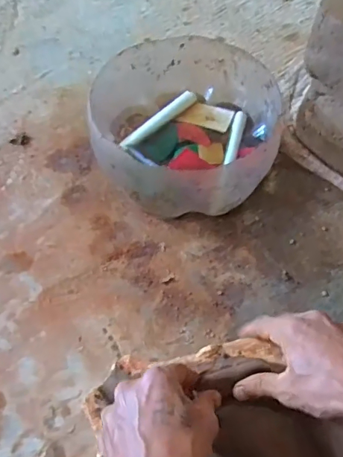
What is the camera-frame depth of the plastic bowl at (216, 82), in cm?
63.0
